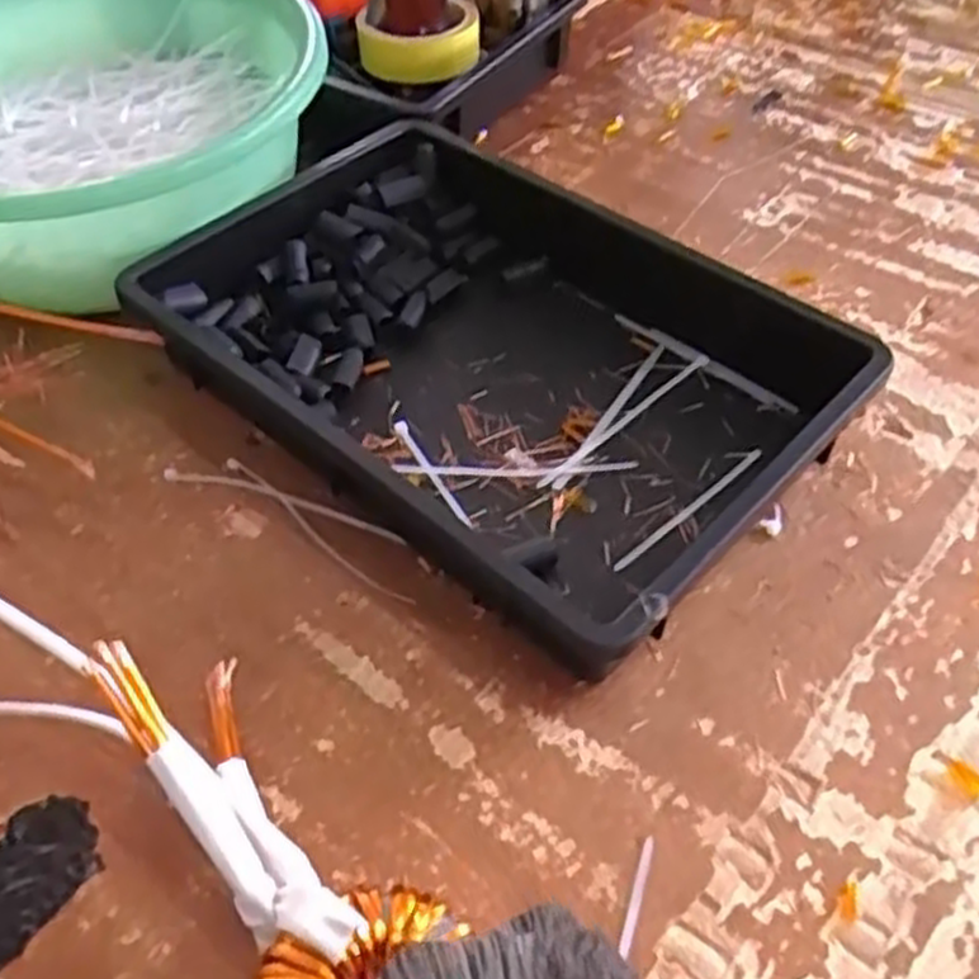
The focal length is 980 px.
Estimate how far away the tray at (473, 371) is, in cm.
56.5
